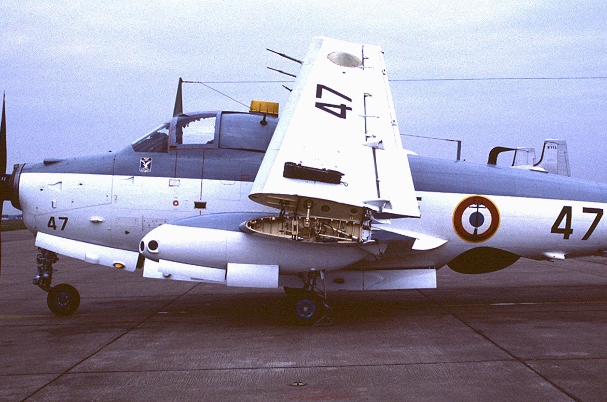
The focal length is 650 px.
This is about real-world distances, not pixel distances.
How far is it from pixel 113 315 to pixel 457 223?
6.12m

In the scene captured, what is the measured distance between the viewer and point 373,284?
10.4 meters

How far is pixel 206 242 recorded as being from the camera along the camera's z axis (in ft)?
32.5

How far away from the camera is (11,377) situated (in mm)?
7141

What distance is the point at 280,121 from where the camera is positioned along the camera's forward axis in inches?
375

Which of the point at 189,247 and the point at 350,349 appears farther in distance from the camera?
the point at 189,247

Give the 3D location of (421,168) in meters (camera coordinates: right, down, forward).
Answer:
(2.04, -0.57, 11.09)

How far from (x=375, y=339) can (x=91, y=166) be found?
5.64 meters

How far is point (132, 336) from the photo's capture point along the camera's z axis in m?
9.34

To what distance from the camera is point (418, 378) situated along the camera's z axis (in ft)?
21.5

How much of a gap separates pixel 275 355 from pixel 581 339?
4.05 m

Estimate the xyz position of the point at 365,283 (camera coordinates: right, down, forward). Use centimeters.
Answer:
(101, 134, 1040)

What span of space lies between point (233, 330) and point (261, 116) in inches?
143

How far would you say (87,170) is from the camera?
1106 cm

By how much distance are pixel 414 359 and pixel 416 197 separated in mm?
3821

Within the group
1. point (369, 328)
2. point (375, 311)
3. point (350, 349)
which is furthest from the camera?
point (375, 311)

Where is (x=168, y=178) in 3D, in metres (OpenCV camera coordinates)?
(-2.19, -0.35, 10.81)

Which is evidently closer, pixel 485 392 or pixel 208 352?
pixel 485 392

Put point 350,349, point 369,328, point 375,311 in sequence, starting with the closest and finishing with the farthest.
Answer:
point 350,349
point 369,328
point 375,311

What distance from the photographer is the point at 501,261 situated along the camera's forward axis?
11322 mm

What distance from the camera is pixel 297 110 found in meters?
9.27

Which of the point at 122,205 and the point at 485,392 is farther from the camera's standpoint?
the point at 122,205

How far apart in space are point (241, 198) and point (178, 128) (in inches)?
63.2
